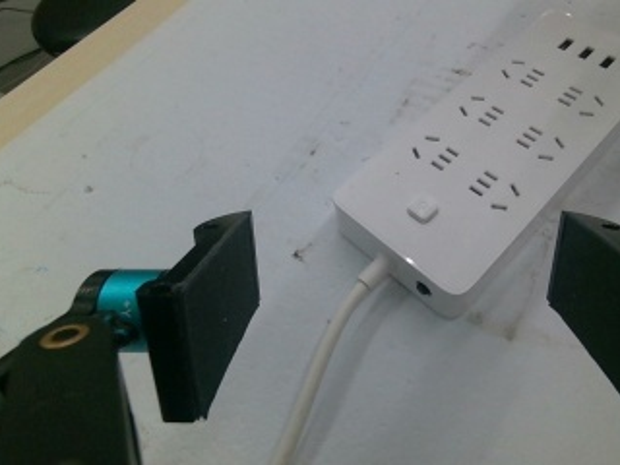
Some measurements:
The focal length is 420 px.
| breadth of the strip located at (496, 146) | 8.8 centimeters. |
| depth at the strip located at (496, 146) | 22.9 centimeters. |
